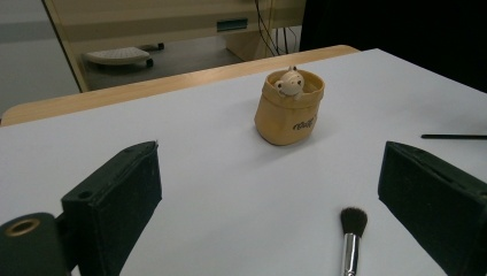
Give me the width of the cup at x=290, y=108, please.
Answer: 7.7 cm
Estimate the distance from the camera to the cup at x=290, y=108.
Answer: 29.7 cm
